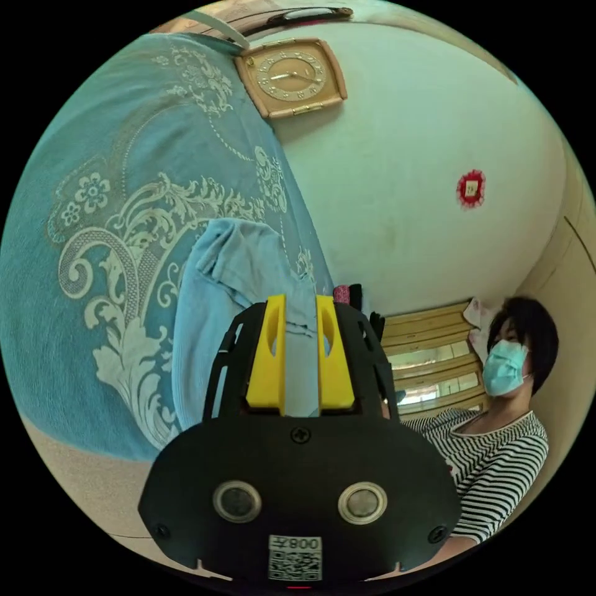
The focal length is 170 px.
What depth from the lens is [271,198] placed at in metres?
0.534

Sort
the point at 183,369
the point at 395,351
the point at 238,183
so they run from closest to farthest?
the point at 183,369 < the point at 238,183 < the point at 395,351

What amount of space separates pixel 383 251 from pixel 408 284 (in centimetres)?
64.3

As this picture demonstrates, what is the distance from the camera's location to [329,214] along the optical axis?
3.622 ft

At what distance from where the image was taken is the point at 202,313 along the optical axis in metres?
0.202

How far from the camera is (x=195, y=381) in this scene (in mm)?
172

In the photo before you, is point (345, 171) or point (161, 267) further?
point (345, 171)

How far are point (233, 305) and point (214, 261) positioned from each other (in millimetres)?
71

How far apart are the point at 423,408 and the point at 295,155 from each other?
106.97 inches

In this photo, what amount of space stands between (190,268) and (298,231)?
2.201ft

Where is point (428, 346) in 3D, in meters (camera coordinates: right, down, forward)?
(1.659, 0.562, 1.839)

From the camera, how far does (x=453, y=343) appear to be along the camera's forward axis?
5.680ft

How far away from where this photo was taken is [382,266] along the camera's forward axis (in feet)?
4.925

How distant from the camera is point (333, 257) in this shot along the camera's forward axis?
56.92 inches

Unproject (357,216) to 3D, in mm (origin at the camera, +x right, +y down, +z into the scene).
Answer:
(409, -614, 1103)

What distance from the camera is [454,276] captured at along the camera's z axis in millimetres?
1504

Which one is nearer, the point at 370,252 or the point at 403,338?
the point at 370,252

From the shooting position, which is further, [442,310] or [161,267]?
[442,310]

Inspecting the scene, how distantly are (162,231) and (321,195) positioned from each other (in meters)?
1.061

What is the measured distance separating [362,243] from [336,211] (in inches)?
14.39

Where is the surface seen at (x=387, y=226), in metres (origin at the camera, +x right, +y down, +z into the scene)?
(0.667, -0.581, 1.143)

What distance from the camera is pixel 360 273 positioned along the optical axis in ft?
5.240

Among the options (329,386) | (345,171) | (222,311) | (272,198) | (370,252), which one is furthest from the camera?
(370,252)
